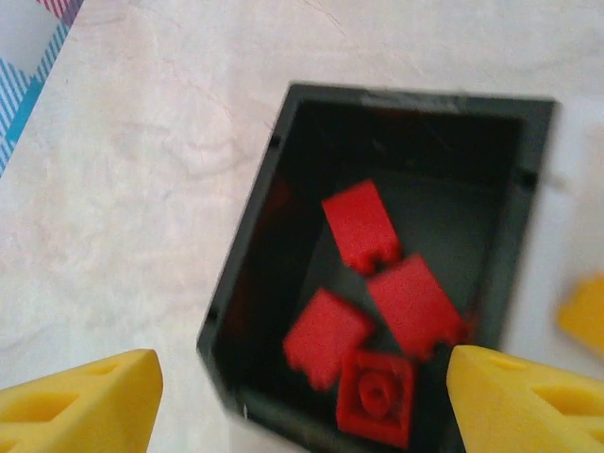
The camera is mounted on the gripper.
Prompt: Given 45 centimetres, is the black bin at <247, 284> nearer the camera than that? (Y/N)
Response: Y

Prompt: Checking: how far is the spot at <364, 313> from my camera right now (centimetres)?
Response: Looks like 22.0 centimetres.

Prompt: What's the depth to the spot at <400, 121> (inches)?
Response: It's roughly 6.9 inches from the lens.

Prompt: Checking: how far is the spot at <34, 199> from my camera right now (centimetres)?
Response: Close to 38.5 centimetres.

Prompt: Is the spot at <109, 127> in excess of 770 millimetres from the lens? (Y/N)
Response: N

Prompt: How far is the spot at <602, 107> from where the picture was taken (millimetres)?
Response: The camera is 161 millimetres from the spot at <602, 107>.

